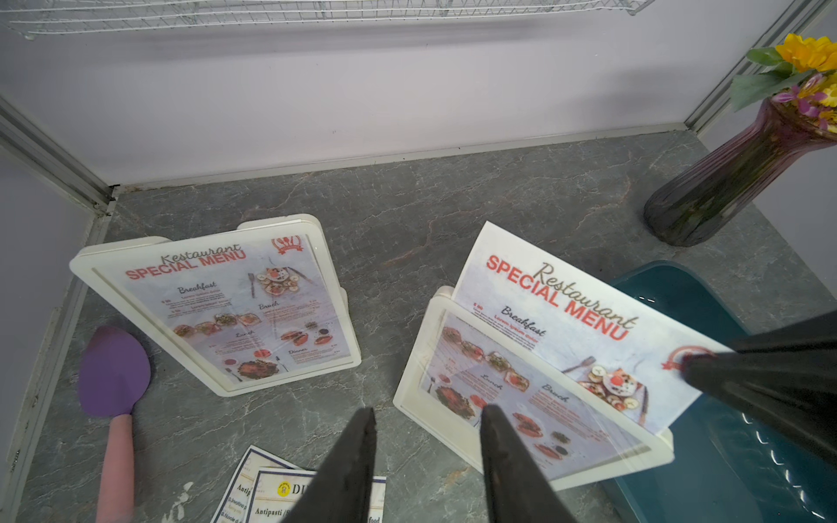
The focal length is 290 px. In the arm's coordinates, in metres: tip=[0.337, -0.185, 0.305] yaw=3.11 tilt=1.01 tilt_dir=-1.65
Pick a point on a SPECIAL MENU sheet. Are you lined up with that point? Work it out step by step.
SPECIAL MENU sheet: pixel (566, 317)
Where the gripper would land if lowered vertically: (402, 441)
Error right in the picture: about 0.085 m
Error up in the picture: about 0.051 m
Picture right, in the arm's axes = (cos(yaw), sin(yaw)) = (cos(3.11), sin(3.11)) = (-1.000, 0.032)
Picture up, in the arm's axes = (-sin(yaw), cos(yaw)) = (-0.032, -1.000)
Move = error right * picture right + error up * picture up = 0.085 * (-1.000, 0.032) + 0.051 * (-0.032, -1.000) = (-0.087, -0.048) m
Goal = tip + move = (0.337, -0.185) + (-0.087, -0.048) = (0.250, -0.233) m
Length of the move = sqrt((-0.087)^2 + (-0.048)^2) = 0.099 m
Lined up (within 0.02 m)? 0.099 >= 0.02, so no
